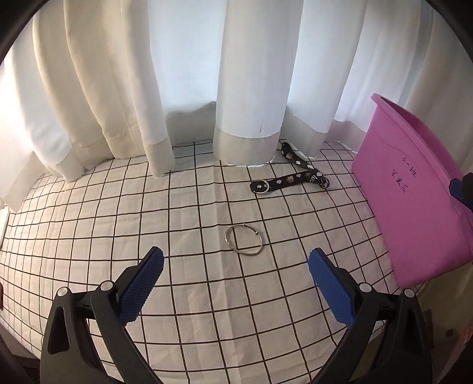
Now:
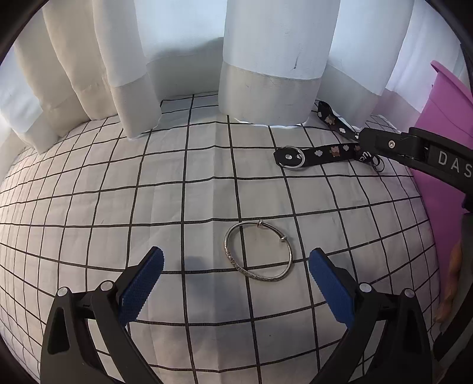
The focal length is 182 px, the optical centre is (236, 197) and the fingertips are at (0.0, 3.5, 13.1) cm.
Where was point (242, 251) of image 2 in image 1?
[234, 240]
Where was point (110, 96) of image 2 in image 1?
[136, 145]
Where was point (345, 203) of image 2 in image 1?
[296, 211]
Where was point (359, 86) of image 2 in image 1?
[310, 128]
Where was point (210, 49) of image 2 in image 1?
[205, 110]
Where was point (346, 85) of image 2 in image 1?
[302, 127]
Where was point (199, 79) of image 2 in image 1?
[198, 132]
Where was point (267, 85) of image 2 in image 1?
[244, 143]
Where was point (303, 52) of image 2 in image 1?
[264, 121]
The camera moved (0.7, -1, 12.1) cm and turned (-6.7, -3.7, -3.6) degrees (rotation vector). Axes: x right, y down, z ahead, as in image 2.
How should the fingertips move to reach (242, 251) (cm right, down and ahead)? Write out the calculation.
Same point in image 1: (234, 240)
Lens distortion: small
Without the rotation = (234, 240) rotated by (6.7, 3.7, 3.6) degrees = (244, 218)
Parallax in y = 218 − 251 = -33 px
Pixels from centre = 218 − 197 = 21 px
Depth = (focal length × move down − pixels from centre × move ahead) / parallax = (182 × (-1) − 21 × 12.1) / (-33) = (-182 − 254.1) / (-33) = -436.1 / (-33) = 13.2 cm
Right of the camera = (x − centre x) × depth / focal length = (242 − 236) × 13.2 / 182 = 0.4 cm
Down from the camera = (y − centre y) × depth / focal length = (251 − 197) × 13.2 / 182 = 3.9 cm
Offset = (right, down, depth) − fingertips = (0.4, 3.9, 13.2) − (0.0, 3.5, 13.1) = (0.4, 0.4, 0.1) cm
Between the fingers? yes
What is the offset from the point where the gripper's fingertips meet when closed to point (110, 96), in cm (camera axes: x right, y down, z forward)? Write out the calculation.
Same point in image 1: (136, 145)
Lens distortion: too large to triangulate
Estimated depth ≈ 18.3 cm
Right of the camera ≈ -18.1 cm
Down from the camera ≈ -14.5 cm
Offset = (right, down, depth) − fingertips = (-18.1, -14.5, 18.3) − (0.0, 3.5, 13.1) = (-18.1, -18.0, 5.2) cm
Between the fingers? no
